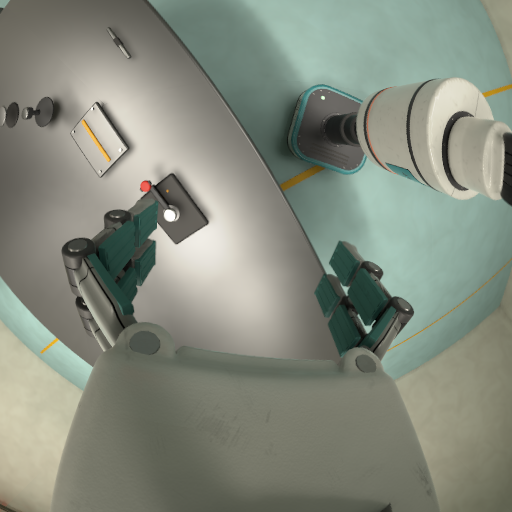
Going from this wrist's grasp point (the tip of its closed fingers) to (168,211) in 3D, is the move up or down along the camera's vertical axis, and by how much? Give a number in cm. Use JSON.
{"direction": "up", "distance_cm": 10.8}

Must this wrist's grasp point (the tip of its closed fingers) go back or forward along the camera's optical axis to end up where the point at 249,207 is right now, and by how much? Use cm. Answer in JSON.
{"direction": "forward", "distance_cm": 43.8}

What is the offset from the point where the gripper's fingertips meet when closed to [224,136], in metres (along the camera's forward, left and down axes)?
(0.339, 0.069, -0.286)

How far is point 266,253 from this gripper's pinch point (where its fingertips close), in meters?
0.514

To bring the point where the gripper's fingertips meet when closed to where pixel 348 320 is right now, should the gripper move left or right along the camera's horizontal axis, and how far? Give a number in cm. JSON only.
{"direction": "right", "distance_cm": 6.1}

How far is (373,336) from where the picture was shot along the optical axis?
0.070 m

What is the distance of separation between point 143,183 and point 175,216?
0.117 meters

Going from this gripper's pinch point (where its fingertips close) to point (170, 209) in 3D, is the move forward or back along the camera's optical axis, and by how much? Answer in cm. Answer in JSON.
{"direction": "forward", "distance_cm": 37.4}

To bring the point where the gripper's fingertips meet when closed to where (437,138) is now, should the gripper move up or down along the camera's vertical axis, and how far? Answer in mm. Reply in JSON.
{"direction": "up", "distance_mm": 228}

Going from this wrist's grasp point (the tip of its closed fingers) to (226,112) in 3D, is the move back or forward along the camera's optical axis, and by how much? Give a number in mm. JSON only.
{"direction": "forward", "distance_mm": 309}

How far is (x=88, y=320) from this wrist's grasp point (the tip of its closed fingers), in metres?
0.103

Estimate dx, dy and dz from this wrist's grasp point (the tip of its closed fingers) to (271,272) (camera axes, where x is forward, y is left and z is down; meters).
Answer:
(0.549, -0.056, 0.054)

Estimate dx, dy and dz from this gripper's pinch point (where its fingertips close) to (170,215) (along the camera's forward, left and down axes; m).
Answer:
(0.381, 0.207, -0.099)

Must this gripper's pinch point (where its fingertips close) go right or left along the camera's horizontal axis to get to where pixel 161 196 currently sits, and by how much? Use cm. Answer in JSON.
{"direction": "left", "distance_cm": 23.0}

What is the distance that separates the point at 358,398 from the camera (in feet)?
0.145

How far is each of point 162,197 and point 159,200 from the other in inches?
0.42

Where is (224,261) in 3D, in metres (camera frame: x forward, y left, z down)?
(0.669, 0.094, 0.016)

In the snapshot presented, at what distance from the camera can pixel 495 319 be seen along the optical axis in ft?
7.999

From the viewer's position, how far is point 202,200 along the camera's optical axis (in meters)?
0.570
